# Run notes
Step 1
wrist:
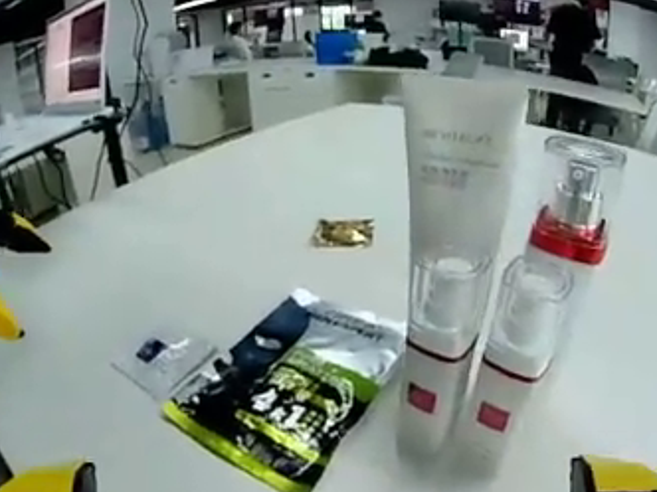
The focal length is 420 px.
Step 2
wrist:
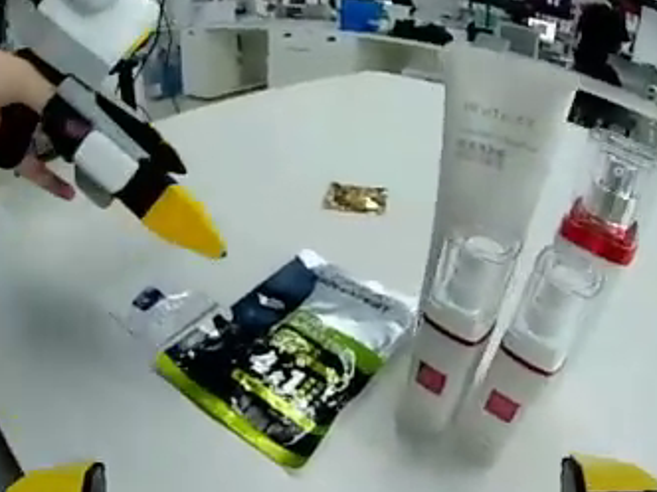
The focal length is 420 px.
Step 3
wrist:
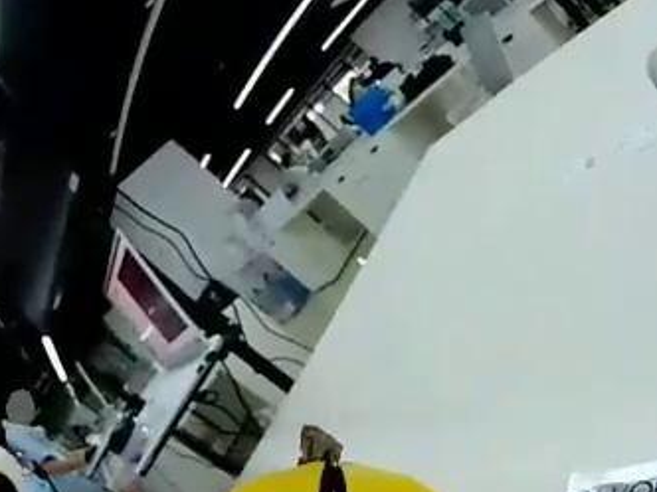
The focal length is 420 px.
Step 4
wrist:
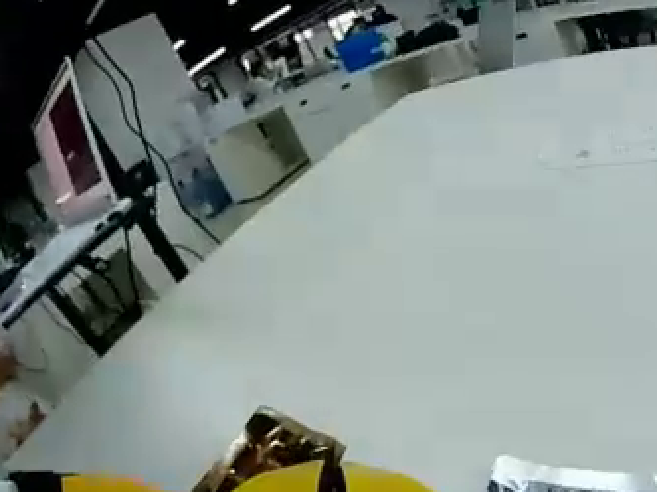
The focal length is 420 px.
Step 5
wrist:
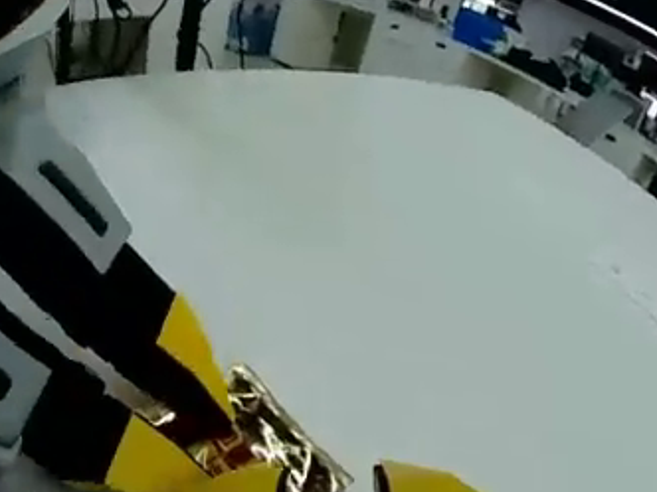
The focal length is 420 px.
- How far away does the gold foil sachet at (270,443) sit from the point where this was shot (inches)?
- 5.3 inches.
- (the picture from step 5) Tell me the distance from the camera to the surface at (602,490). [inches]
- 5.6 inches.
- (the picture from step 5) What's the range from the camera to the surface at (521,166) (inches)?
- 19.2 inches.
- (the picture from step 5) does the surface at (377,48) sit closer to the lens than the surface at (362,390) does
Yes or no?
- No.
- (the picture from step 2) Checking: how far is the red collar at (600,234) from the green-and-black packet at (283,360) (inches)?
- 7.5 inches.
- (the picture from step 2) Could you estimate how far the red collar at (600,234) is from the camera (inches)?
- 6.1 inches.
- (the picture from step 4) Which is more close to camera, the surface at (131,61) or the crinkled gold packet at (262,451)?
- The crinkled gold packet at (262,451).
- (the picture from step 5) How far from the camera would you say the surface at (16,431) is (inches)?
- 2.5 inches.
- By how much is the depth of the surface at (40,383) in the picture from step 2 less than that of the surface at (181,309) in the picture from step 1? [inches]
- 5.2 inches.
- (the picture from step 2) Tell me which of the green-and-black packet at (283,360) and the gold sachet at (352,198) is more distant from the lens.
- The gold sachet.
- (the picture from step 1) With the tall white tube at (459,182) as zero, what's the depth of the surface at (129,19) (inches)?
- 134.5 inches.
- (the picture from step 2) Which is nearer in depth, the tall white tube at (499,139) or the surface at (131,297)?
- The tall white tube at (499,139).
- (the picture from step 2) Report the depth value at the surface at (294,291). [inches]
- 12.1 inches.
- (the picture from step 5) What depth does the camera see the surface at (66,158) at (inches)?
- 3.9 inches.
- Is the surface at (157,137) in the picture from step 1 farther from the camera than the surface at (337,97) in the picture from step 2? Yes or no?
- Yes.
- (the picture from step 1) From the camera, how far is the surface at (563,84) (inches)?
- 96.5 inches.
